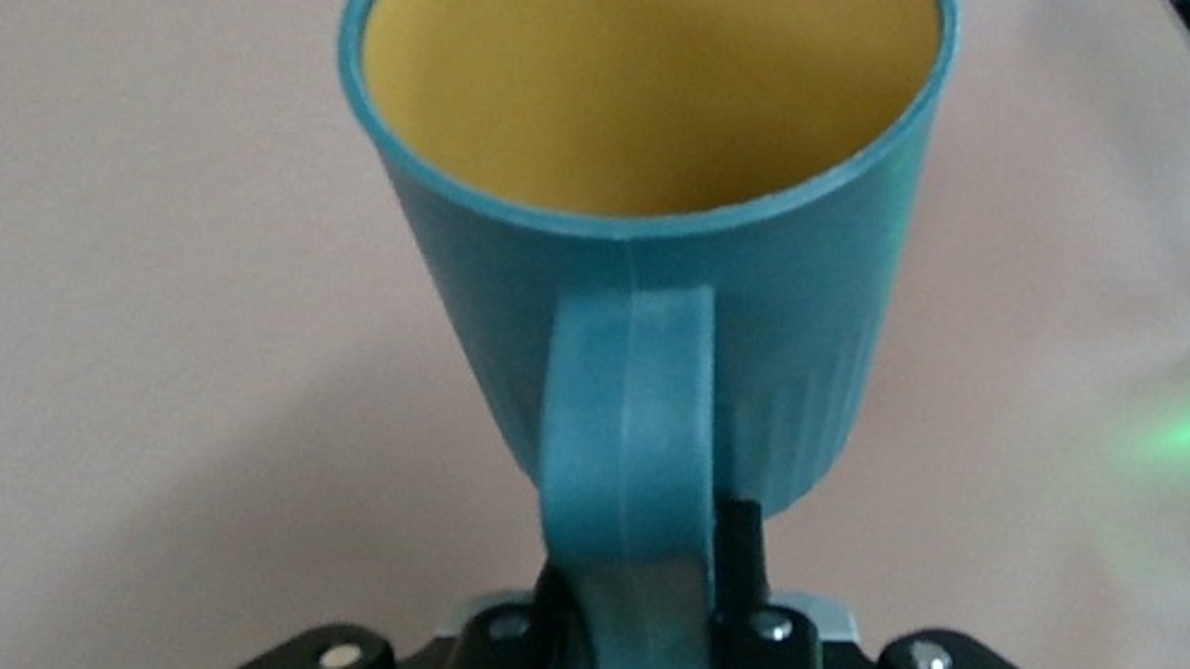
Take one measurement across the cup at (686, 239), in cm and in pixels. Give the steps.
Real size ≈ 6.9 cm
Edges: (460, 338), (927, 136)
Size in pixels = sqrt((927 - 460)^2 + (338 - 136)^2) = 509 px
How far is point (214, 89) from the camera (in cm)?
32.1
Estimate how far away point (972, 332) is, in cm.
60.7
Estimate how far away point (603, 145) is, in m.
0.172
